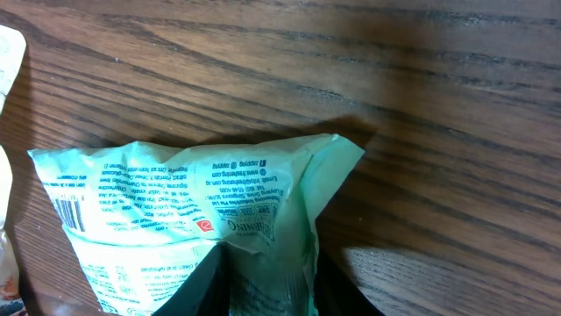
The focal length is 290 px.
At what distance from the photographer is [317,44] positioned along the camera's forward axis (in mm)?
84

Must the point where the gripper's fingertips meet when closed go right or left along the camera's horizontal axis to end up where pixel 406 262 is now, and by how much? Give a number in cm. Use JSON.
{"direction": "right", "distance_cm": 4.3}

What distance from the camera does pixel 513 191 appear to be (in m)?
0.078

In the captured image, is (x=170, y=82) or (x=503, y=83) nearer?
(x=503, y=83)

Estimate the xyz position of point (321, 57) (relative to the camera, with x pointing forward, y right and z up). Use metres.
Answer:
(0.084, 0.013, 0.029)

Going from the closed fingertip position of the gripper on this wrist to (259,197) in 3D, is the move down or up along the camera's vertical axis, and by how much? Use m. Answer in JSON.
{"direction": "up", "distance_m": 0.024}

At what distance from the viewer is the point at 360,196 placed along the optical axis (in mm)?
93

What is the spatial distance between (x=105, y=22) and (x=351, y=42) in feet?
0.298

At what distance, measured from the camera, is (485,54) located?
0.071 metres

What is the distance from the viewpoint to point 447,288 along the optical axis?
0.305 ft

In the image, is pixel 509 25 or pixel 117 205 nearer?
pixel 509 25

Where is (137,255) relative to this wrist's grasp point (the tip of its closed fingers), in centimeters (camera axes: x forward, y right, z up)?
(0.2, -4.8, 0.1)

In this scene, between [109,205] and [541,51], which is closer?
[541,51]

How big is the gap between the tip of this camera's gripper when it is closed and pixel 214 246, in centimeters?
2.2

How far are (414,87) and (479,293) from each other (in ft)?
0.228

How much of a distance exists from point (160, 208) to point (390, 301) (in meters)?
0.086

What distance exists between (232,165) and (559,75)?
0.084 m

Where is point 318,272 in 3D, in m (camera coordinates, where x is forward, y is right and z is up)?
(0.076, 0.011, -0.031)

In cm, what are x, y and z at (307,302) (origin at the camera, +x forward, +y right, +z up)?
(8.4, 0.9, -4.3)

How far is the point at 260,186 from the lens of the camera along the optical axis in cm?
7.6

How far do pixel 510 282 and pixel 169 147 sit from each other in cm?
12.1

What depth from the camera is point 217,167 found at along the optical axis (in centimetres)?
8.0

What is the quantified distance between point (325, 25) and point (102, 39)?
8.6cm

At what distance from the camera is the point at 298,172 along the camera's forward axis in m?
0.076

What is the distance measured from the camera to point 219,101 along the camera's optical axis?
0.100 metres
